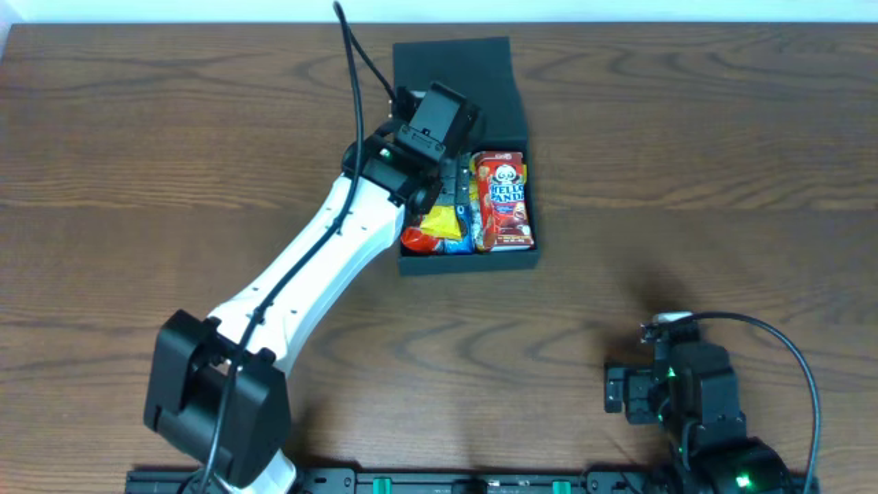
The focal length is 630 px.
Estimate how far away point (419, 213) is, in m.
0.56
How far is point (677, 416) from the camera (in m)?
0.67
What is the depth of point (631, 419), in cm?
74.2
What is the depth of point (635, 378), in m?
0.73
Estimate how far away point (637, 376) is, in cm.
72.6
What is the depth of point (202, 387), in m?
0.47
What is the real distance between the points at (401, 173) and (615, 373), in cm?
38.2
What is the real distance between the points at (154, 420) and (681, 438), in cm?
49.9
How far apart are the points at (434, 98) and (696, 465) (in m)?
0.43
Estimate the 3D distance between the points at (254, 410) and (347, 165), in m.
0.22
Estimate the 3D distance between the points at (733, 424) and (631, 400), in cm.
14.2
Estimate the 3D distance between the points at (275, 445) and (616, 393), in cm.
43.1
